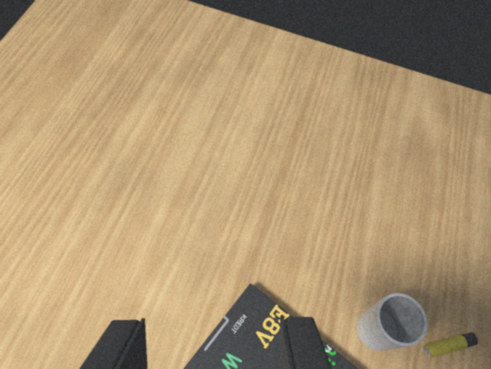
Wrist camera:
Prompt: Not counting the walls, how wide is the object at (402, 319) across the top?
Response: Around 1.3 inches

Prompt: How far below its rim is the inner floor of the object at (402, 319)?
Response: Around 1.8 inches

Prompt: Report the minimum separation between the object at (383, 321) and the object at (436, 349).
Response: Around 0.9 inches

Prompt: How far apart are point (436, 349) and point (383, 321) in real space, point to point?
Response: Around 1.8 inches

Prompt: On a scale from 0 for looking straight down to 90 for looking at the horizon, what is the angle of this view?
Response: Around 27 degrees

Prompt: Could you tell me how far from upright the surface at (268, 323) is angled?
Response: Around 90 degrees

